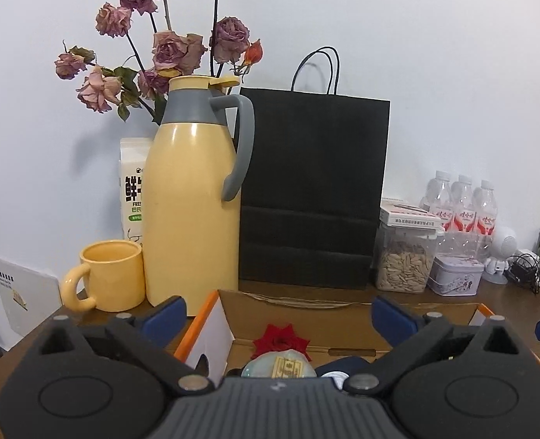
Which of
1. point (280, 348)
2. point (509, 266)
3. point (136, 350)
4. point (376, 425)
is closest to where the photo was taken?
point (376, 425)

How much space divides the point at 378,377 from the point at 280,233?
43.0 cm

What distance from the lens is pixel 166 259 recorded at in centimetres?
35.2

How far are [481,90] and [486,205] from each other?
27.2 centimetres

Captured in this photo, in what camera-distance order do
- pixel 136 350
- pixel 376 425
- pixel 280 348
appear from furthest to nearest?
pixel 280 348
pixel 136 350
pixel 376 425

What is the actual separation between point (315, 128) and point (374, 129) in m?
0.097

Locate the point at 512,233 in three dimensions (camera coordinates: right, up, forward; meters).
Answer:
(0.560, -0.028, 0.499)

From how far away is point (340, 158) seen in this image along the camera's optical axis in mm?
456

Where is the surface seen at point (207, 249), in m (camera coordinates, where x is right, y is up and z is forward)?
(-0.078, -0.037, 0.357)

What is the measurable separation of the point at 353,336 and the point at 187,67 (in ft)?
1.373

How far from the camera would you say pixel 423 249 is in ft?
1.484

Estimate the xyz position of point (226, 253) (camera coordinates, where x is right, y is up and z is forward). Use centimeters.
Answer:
(-5.7, -4.4, 38.0)

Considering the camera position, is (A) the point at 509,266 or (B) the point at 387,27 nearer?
(B) the point at 387,27

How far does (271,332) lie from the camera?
0.291 m

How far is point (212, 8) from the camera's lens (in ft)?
1.665

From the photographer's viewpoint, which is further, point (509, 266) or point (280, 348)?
point (509, 266)

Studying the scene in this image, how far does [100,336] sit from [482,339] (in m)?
0.126

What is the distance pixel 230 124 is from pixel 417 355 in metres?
0.494

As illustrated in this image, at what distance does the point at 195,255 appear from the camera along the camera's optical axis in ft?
1.156

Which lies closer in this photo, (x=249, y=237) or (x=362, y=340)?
(x=362, y=340)

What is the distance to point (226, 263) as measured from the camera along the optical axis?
38.3 cm

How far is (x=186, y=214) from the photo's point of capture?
0.340 m

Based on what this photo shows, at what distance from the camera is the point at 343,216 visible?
47.2cm
